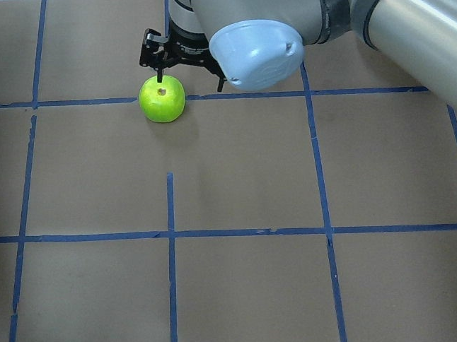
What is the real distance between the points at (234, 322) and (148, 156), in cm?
28.9
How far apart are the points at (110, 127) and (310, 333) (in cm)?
44.7
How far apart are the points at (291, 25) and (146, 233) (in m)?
0.464
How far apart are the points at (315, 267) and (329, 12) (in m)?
0.456
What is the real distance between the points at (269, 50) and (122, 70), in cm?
51.1
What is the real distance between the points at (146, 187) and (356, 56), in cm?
44.8
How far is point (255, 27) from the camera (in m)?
0.432
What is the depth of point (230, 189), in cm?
80.8
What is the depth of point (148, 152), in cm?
84.2
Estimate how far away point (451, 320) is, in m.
0.718
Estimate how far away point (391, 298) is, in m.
0.731
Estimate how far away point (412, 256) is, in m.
0.752
